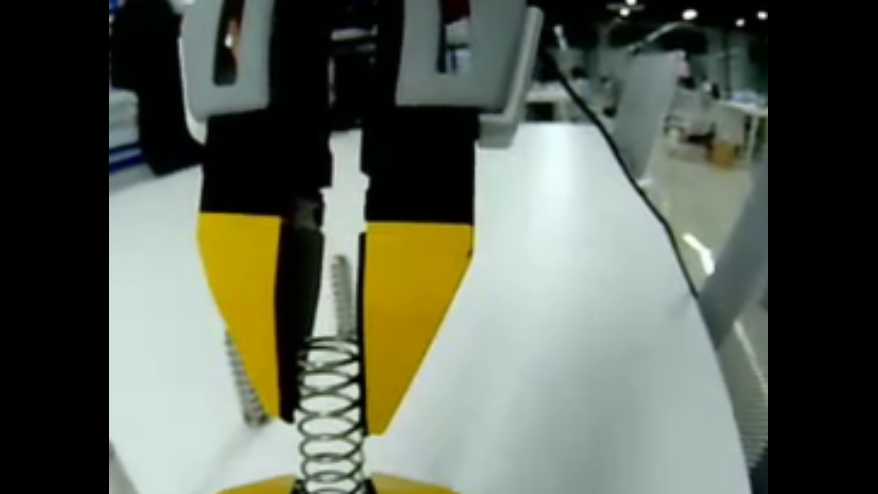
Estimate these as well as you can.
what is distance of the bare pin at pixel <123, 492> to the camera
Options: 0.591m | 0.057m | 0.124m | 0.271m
0.124m
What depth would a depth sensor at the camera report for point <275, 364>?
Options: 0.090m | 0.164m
0.090m
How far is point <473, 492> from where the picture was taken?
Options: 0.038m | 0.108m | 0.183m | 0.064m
0.183m
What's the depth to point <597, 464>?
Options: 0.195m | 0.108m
0.195m
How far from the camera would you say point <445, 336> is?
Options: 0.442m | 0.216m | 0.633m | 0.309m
0.309m
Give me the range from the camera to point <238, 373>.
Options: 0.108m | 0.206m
0.206m
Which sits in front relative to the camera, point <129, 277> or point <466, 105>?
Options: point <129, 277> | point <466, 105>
point <466, 105>
